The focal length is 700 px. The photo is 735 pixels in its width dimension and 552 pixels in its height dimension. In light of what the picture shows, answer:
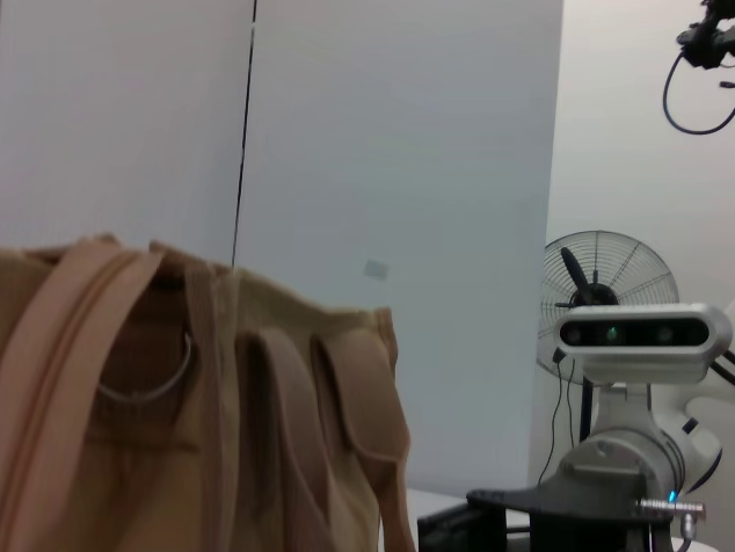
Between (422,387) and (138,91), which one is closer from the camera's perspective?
(138,91)

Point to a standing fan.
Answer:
(605,270)

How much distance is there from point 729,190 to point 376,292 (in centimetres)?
207.8

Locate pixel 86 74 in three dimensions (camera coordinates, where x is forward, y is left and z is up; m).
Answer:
(0.642, 0.254, 0.182)

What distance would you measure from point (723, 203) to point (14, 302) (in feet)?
8.794

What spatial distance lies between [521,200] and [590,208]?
75.11 inches

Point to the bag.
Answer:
(170,438)

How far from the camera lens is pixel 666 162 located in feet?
8.376

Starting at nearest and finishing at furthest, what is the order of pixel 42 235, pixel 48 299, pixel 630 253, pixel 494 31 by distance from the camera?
pixel 48 299 → pixel 42 235 → pixel 494 31 → pixel 630 253

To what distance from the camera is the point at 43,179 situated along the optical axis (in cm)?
60.1

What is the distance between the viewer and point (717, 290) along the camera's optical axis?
8.286 ft

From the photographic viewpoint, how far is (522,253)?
839mm

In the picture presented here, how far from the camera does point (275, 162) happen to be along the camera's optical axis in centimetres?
92.2

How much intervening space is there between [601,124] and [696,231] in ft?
1.663

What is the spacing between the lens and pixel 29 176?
587 mm

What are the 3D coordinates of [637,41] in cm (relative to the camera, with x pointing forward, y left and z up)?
(256.8, -96.4, 84.2)

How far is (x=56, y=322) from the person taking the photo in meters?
0.206

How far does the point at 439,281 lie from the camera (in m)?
0.864

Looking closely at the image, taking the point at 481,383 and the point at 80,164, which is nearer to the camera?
the point at 80,164
